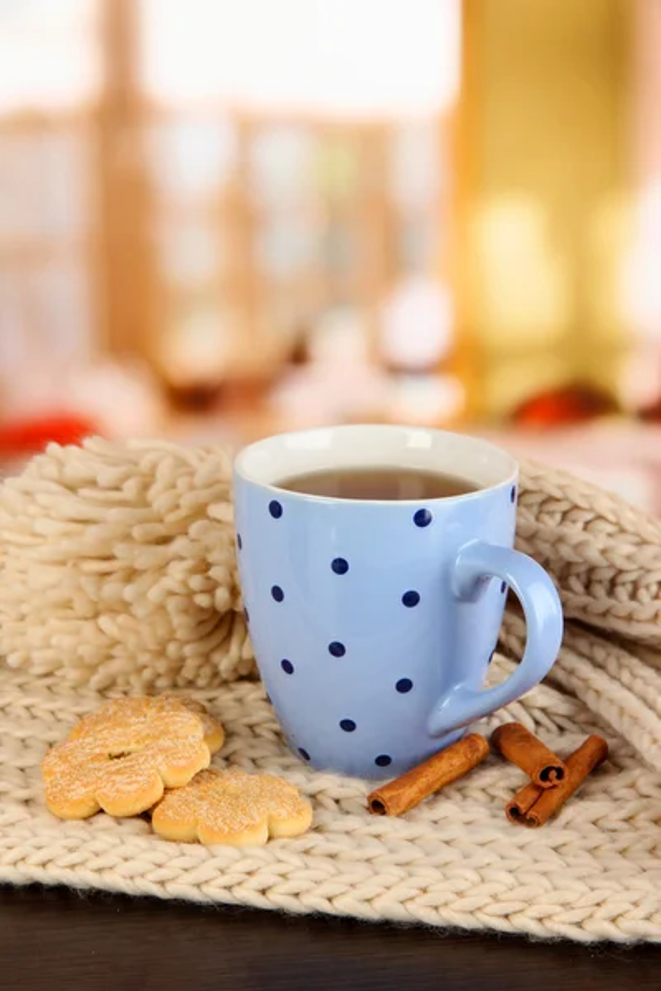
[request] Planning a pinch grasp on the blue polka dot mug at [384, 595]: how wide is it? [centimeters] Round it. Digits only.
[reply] 9
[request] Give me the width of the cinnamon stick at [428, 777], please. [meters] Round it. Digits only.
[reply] 0.01
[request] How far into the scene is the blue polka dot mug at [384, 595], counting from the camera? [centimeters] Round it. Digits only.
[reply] 57
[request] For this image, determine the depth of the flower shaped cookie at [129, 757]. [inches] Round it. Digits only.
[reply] 23
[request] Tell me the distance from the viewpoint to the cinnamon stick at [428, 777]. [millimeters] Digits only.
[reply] 586
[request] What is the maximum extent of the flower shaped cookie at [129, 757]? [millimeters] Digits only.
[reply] 56
